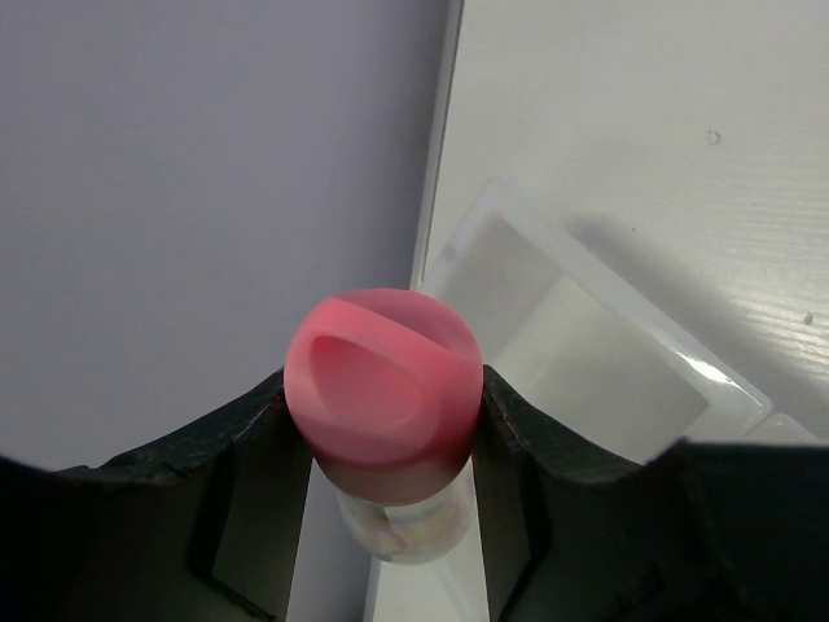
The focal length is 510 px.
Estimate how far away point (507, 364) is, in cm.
27.2
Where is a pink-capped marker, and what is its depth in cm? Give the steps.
Pixel: (384, 368)
Opposite edges: (297, 425), (474, 425)
Span in pixels = 474 − 297 = 177 px
True span ≈ 3.9 cm
Depth = focal length × true span / span in pixels = 510 × 3.9 / 177 = 11.2 cm
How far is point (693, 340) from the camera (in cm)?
14.8
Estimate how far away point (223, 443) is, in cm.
8.4
